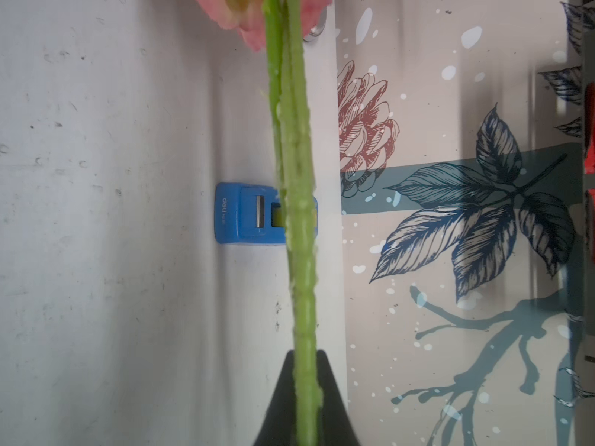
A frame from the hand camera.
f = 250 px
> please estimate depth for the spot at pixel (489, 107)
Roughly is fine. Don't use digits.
forty-three centimetres
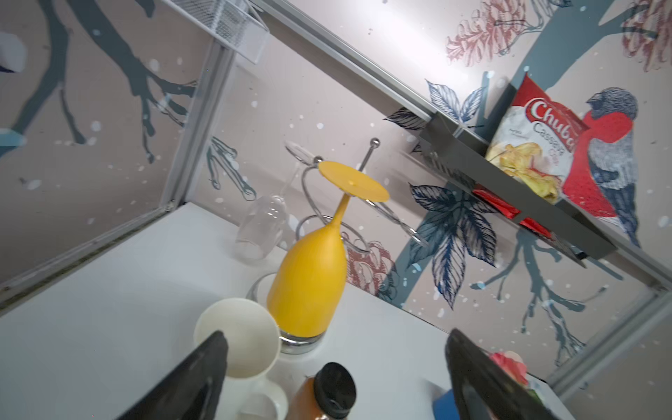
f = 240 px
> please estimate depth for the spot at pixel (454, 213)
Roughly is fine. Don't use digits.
sixty centimetres
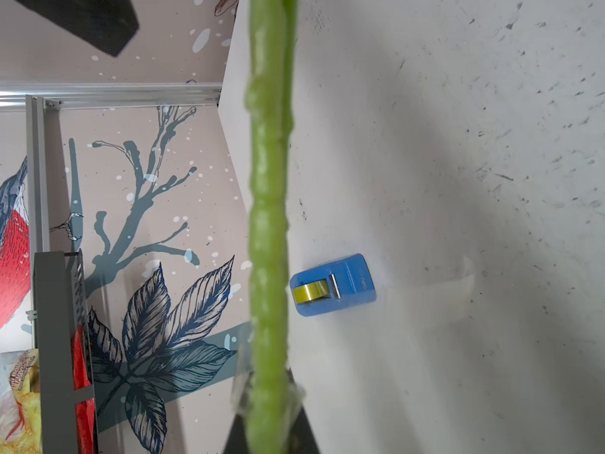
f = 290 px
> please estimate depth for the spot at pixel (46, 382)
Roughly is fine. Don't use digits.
thirty-four centimetres
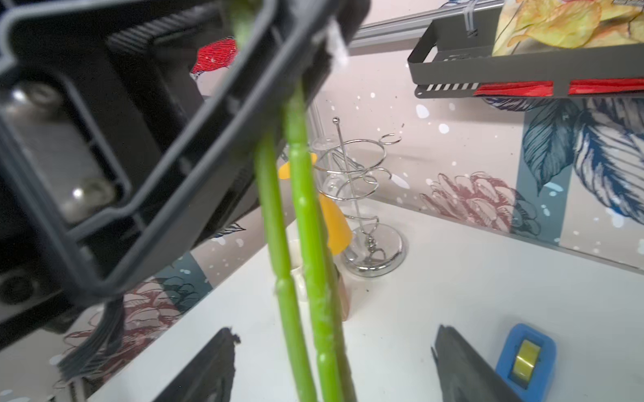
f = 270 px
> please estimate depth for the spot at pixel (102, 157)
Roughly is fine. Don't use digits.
seven centimetres
